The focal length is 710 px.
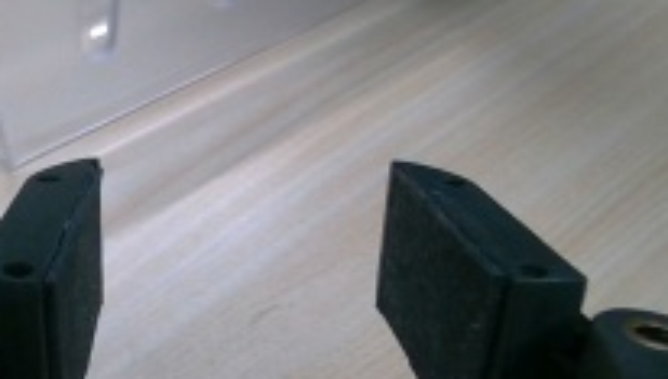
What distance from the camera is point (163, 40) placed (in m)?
0.182

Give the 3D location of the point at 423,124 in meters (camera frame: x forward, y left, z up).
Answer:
(0.219, -0.025, 0.019)

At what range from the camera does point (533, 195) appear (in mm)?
210

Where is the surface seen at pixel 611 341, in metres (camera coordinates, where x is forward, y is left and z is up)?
(0.076, -0.027, -0.015)

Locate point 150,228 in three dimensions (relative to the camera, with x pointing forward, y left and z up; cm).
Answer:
(17.8, 4.8, -1.0)

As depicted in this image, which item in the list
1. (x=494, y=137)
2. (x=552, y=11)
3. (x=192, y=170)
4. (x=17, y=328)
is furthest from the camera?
(x=552, y=11)

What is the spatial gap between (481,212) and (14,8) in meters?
0.104

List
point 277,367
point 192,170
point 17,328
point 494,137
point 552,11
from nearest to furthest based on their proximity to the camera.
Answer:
1. point 17,328
2. point 277,367
3. point 192,170
4. point 494,137
5. point 552,11

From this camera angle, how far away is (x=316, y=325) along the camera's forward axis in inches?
6.78

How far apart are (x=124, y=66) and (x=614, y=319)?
13.7 centimetres

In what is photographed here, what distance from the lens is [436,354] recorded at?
9.5 centimetres

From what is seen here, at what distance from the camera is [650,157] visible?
22.9 cm

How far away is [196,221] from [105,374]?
0.048m

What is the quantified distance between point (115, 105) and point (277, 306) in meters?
0.072

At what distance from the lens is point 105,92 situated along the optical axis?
0.180 metres

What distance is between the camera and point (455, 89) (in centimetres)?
23.0

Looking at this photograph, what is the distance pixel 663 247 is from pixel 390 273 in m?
0.124

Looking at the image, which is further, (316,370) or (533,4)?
(533,4)

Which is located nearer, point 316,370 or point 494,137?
point 316,370

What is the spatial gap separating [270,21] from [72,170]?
12.1cm

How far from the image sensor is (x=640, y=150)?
0.229m

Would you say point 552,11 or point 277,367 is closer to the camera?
point 277,367

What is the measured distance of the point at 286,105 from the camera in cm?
21.3
